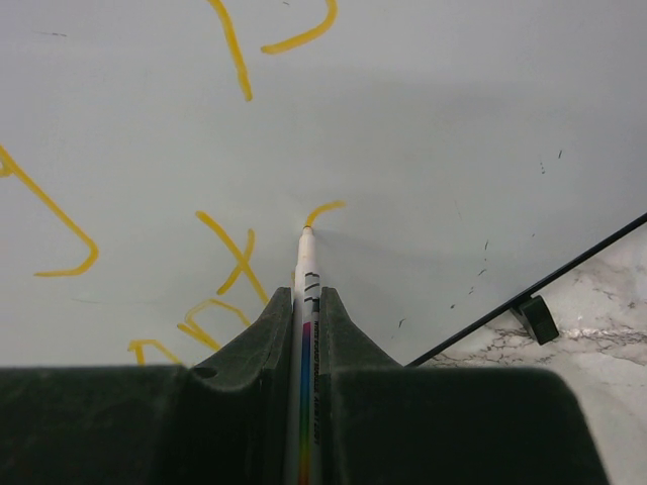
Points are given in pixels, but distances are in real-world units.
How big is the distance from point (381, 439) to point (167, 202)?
0.153 metres

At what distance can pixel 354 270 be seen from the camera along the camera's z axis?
0.200 meters

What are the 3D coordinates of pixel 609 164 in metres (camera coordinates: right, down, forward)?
(0.141, -0.040, 0.195)

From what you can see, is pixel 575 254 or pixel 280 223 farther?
pixel 575 254

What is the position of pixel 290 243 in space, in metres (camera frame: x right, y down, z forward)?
(-0.016, -0.001, 0.184)

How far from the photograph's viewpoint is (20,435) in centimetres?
3.2

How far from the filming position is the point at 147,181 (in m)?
0.158

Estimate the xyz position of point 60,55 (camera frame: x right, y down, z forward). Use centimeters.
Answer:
(-9.0, -6.4, 13.2)

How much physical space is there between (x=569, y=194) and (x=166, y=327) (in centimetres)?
21.5

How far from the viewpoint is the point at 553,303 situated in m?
0.249

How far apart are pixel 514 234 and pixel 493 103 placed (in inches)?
2.88

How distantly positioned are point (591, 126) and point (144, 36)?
0.633 ft

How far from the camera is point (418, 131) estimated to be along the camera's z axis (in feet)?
0.552

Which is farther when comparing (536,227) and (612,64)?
(536,227)

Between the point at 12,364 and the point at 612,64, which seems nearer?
the point at 612,64

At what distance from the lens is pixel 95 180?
0.154 m

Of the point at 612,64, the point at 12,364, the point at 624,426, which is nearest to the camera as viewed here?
the point at 612,64

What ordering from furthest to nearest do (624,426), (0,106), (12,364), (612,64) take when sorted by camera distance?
(624,426) > (12,364) > (612,64) > (0,106)

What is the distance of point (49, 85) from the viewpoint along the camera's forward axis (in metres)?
0.136

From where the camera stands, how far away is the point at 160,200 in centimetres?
16.3

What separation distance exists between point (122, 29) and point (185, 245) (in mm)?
85

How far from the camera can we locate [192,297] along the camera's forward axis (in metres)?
0.190
